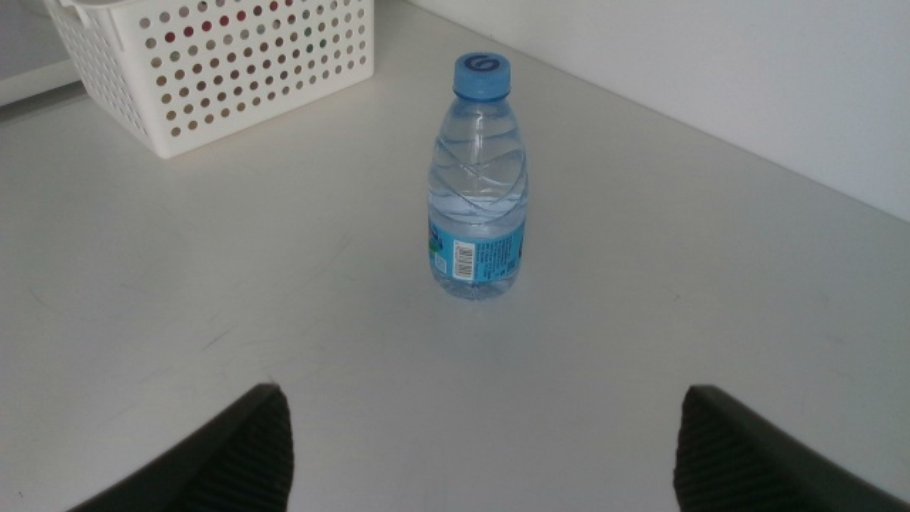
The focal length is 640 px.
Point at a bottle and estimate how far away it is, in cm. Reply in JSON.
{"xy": [478, 169], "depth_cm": 38.4}
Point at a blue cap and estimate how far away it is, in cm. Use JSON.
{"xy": [481, 68], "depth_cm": 35.6}
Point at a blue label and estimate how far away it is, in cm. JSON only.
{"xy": [475, 260], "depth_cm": 42.6}
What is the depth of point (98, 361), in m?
0.409
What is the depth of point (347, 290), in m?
0.460
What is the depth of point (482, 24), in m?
0.778
